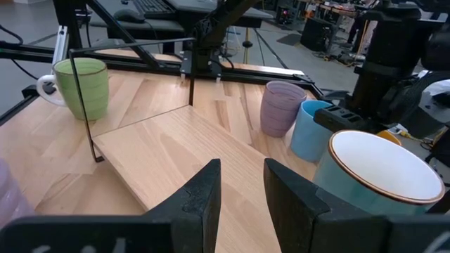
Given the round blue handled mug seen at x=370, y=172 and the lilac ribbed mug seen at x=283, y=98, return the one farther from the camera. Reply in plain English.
The lilac ribbed mug is further away.
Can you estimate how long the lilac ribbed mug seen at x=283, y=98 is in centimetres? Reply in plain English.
About 11.9 centimetres, I think.
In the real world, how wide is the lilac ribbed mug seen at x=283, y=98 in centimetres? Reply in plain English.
The lilac ribbed mug seen at x=283, y=98: about 7.5 centimetres.
